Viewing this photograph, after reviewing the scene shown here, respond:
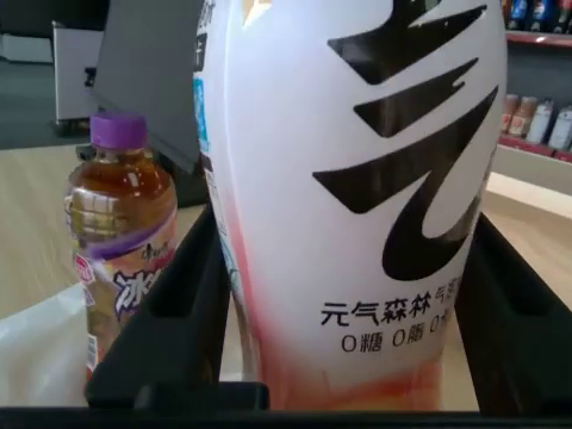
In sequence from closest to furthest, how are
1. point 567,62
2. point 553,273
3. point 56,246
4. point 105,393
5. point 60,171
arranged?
point 105,393
point 553,273
point 56,246
point 60,171
point 567,62

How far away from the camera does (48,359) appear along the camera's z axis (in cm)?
29.6

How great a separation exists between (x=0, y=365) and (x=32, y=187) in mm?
425

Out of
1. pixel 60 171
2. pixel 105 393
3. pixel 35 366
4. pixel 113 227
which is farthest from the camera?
pixel 60 171

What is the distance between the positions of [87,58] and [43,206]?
27.31 inches

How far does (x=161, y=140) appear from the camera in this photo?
49.7 cm

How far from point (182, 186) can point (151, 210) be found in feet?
1.39

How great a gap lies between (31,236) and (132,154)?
1.175 feet

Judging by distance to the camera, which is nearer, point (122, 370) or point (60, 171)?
point (122, 370)

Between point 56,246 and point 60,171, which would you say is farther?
point 60,171

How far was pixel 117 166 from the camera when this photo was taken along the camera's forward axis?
0.722 ft

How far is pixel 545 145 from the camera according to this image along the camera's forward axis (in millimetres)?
1512

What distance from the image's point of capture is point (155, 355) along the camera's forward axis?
2.85 inches

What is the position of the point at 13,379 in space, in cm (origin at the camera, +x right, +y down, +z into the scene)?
(-18.7, 11.4, 27.9)

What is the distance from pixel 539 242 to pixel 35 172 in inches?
29.70

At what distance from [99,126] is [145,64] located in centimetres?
38.8

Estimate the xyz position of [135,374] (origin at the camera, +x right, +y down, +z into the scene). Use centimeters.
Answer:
(-2.6, 2.8, 6.9)

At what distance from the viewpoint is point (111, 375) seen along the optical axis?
6.9cm

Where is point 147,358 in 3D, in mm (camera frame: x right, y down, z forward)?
(-25, 26, 72)

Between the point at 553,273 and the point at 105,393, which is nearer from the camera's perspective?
the point at 105,393

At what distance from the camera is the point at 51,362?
296 millimetres

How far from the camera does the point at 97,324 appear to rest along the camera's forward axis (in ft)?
0.79

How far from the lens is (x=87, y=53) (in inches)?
42.78
